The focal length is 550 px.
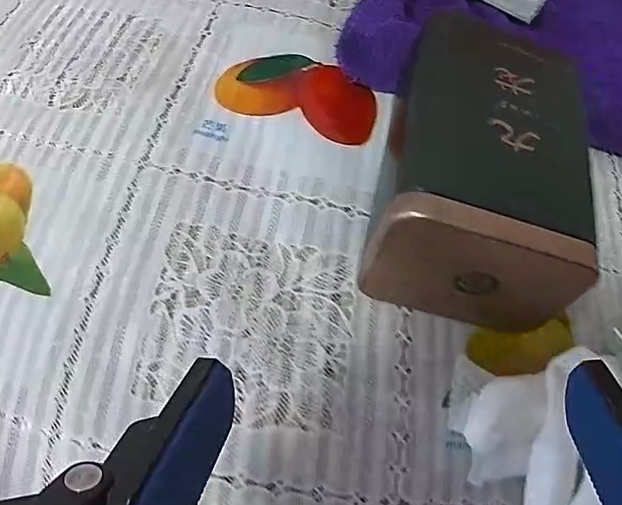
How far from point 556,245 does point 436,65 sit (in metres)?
0.087

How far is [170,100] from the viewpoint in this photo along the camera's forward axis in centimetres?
25.0

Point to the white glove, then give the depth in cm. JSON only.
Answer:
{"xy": [542, 461], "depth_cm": 16.8}

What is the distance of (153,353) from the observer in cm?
19.3

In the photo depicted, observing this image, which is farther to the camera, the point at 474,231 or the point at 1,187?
the point at 1,187

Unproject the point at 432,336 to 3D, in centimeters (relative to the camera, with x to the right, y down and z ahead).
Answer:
(4.8, 3.4, 21.4)

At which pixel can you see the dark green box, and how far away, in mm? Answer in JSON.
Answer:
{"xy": [489, 160], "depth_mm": 181}

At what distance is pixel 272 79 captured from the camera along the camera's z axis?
267mm

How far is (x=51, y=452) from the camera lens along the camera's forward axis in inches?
6.60

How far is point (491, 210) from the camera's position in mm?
171

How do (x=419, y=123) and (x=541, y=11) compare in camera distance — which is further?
(x=541, y=11)

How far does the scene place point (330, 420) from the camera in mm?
190

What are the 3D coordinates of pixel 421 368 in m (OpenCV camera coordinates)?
(0.042, 0.046, 0.206)

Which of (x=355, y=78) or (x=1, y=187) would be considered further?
(x=355, y=78)

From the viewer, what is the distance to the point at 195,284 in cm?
20.9

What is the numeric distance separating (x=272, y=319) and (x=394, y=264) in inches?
2.02

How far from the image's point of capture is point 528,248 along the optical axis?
0.167m

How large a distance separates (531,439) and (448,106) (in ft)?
0.414
